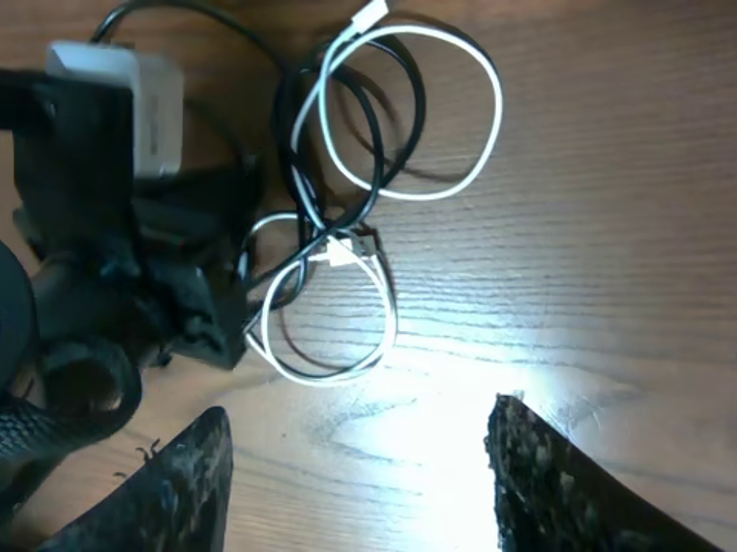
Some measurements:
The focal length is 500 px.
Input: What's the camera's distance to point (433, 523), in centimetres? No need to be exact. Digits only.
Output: 31
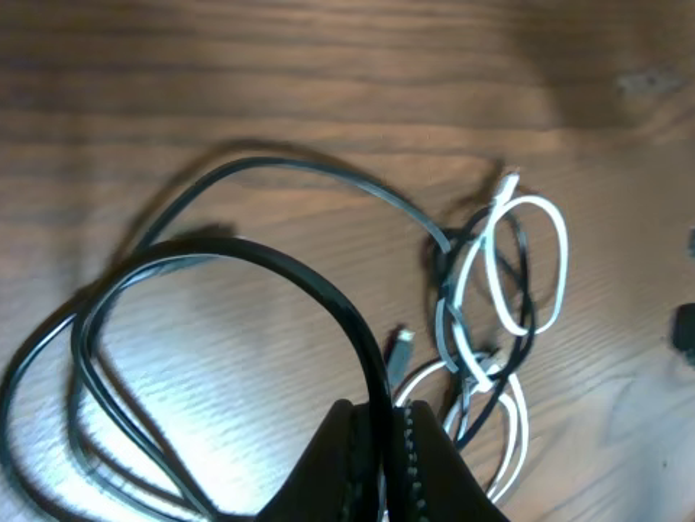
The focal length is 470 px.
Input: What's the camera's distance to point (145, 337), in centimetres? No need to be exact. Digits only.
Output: 18
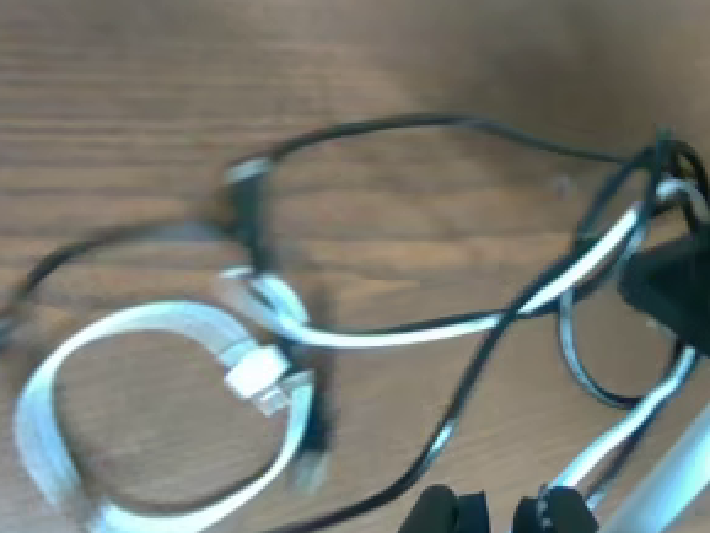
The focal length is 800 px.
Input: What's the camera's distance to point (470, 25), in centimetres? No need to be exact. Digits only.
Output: 45
